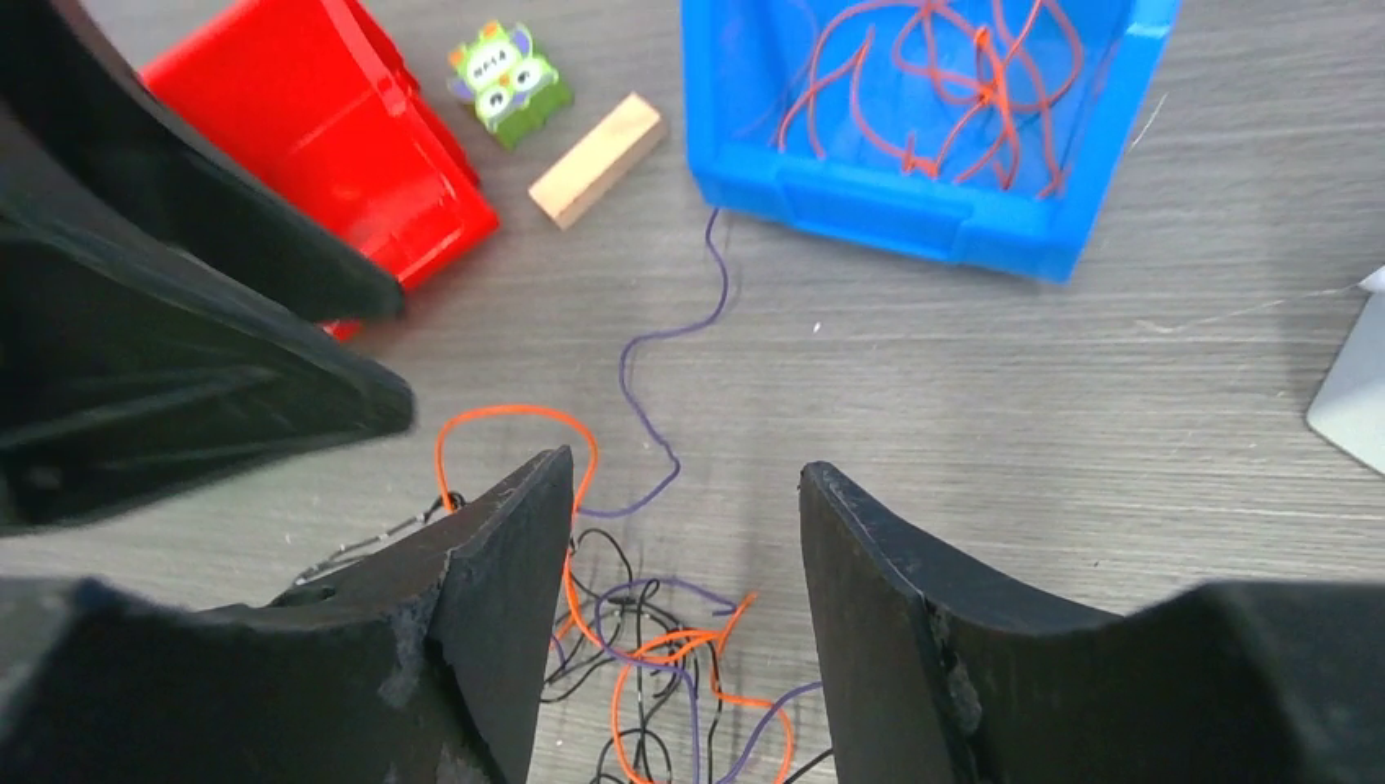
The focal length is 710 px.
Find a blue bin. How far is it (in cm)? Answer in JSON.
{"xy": [843, 195], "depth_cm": 27.0}
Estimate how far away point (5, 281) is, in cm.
12.0
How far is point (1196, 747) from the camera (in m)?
0.037
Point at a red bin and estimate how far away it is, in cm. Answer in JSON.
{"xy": [286, 80], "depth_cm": 40.2}
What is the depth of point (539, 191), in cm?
35.7
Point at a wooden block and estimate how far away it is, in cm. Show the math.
Location: (574, 183)
Endpoints: (544, 212), (654, 109)
Size in pixels = √((654 - 544)² + (212 - 109)²) = 151 px
Actual size ≈ 7.6 cm
Distance from the camera = focal length · actual size / size in pixels = 710 · 7.6 / 151 = 35.7 cm
